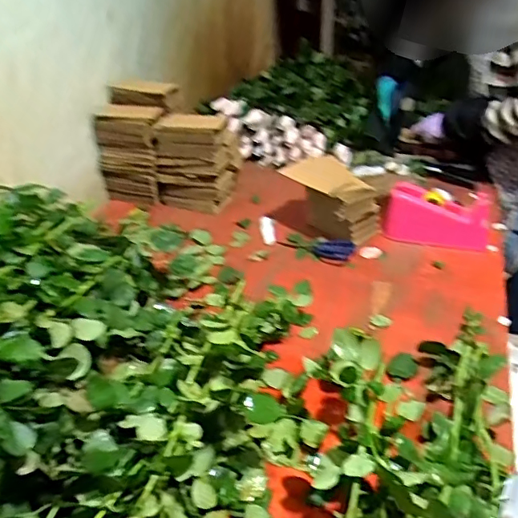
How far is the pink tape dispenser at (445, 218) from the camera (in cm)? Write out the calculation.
Edge pixels: (385, 209), (490, 223)
Actual size ≈ 22.0 cm
Size in the image = √((490 - 385)² + (223 - 209)²) = 106 px
Focal length ≈ 500 px
Distance from the camera = focal length × actual size / size in the image = 500 × 22.0 / 106 = 103.8 cm
